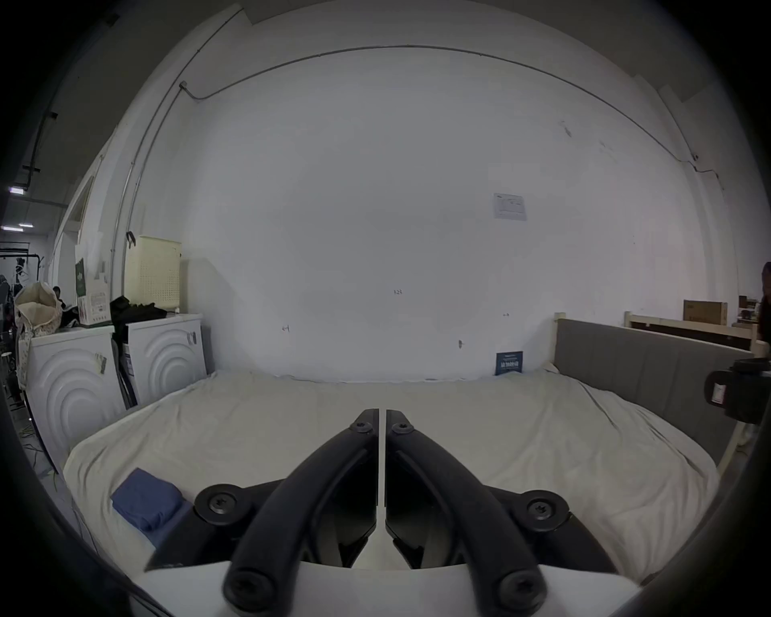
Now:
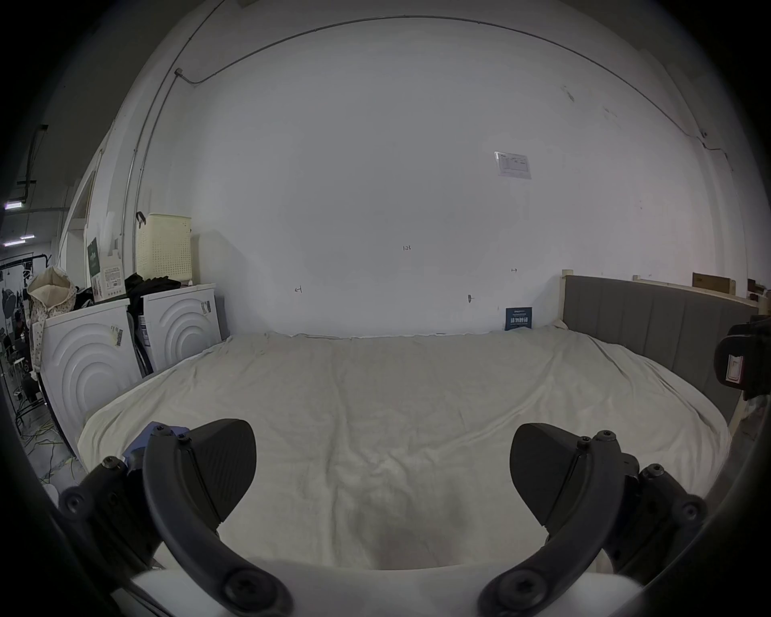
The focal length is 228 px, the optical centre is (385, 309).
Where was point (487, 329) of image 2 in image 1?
[477, 375]
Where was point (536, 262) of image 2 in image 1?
[528, 306]
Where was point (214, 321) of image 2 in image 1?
[200, 354]
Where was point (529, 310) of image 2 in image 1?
[520, 354]
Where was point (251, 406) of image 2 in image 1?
[237, 460]
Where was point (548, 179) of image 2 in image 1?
[543, 220]
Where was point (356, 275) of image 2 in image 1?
[345, 317]
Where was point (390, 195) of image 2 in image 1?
[383, 236]
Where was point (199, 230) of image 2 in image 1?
[189, 256]
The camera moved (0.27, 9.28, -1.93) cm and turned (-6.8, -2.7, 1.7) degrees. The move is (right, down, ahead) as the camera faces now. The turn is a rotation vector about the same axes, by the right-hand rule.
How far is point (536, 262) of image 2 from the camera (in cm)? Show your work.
Same point in image 1: (528, 306)
Lens distortion: too large to triangulate
Depth: about 112.5 cm
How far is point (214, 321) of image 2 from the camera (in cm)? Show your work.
Same point in image 1: (200, 354)
Lens distortion: too large to triangulate
Depth: about 120.9 cm
